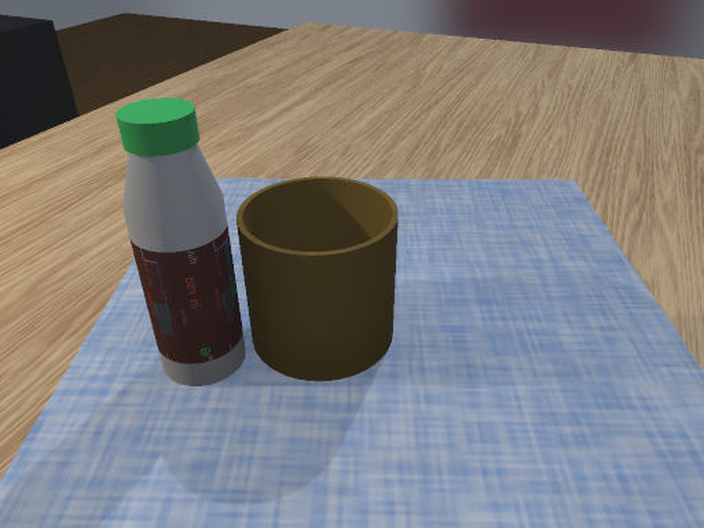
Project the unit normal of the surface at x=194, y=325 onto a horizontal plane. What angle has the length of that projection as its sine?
about 90 deg
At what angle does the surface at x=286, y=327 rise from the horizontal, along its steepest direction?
about 90 deg
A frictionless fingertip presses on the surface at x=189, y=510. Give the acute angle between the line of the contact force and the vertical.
about 0 deg
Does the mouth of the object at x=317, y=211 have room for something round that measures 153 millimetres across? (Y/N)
N
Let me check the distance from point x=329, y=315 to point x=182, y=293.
about 65 millimetres
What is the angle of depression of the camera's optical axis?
about 34 deg
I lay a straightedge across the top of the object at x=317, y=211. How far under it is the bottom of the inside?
about 67 millimetres
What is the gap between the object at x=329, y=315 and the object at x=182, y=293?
about 4 millimetres
